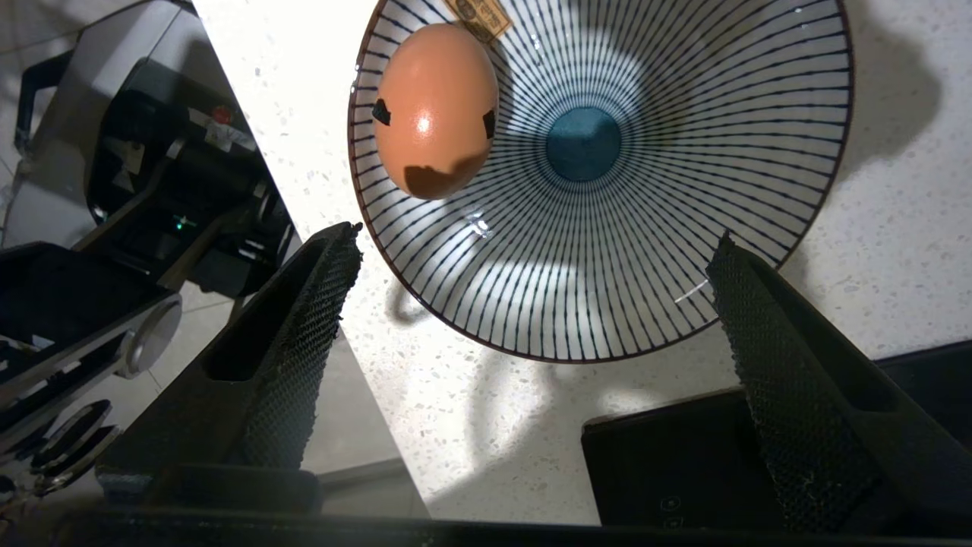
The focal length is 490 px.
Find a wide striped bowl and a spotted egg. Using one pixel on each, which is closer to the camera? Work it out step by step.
Wide striped bowl: pixel (607, 305), depth ≈ 22.0 cm
Spotted egg: pixel (435, 106), depth ≈ 15.0 cm
Depths: 15.0 < 22.0
Closer: spotted egg
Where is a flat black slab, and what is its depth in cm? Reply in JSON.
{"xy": [683, 455], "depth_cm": 26.6}
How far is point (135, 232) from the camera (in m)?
0.762
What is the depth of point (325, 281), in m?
0.108
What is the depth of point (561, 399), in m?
0.266
